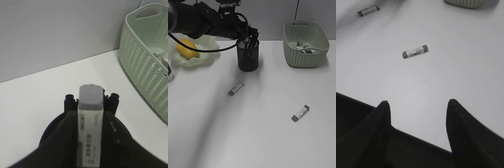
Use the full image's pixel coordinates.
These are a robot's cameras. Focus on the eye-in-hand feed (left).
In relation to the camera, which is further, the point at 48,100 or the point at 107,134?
the point at 48,100

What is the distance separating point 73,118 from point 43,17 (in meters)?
0.27

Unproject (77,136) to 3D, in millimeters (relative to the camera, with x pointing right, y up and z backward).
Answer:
(-4, -33, -110)

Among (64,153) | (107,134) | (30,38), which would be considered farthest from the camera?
(30,38)

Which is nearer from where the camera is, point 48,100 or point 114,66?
point 48,100

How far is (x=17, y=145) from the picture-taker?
0.30 meters

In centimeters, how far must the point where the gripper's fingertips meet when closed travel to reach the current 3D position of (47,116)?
23.4

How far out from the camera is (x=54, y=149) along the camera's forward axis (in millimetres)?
75

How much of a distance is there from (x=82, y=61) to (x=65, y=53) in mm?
50

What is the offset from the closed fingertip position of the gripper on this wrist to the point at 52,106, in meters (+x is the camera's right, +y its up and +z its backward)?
(-0.069, -0.018, -0.232)

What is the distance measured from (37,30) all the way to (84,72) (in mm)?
145

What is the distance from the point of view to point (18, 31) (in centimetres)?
32.0

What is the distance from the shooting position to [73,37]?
1.279 feet

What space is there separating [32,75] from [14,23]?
0.13 meters

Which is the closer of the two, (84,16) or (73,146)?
(73,146)

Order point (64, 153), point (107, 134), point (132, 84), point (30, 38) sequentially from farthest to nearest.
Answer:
1. point (132, 84)
2. point (30, 38)
3. point (107, 134)
4. point (64, 153)

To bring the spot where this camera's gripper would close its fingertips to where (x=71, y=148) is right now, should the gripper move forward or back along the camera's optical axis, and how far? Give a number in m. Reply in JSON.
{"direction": "back", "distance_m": 0.032}

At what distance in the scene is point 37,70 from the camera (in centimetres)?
42.1

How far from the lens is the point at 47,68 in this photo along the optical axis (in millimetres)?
430

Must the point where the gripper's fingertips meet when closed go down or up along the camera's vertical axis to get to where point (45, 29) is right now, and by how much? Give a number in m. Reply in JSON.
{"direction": "up", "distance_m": 0.137}

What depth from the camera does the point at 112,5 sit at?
375 millimetres

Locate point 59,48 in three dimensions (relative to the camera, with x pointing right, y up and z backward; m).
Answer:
(-0.057, 0.083, -0.397)

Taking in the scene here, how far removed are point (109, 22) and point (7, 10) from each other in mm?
228

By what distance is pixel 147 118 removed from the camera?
1.172 ft

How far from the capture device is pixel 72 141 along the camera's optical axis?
9.1 cm

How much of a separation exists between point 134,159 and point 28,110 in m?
0.31

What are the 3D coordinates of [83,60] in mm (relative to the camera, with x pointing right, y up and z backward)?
(-1, 62, -448)
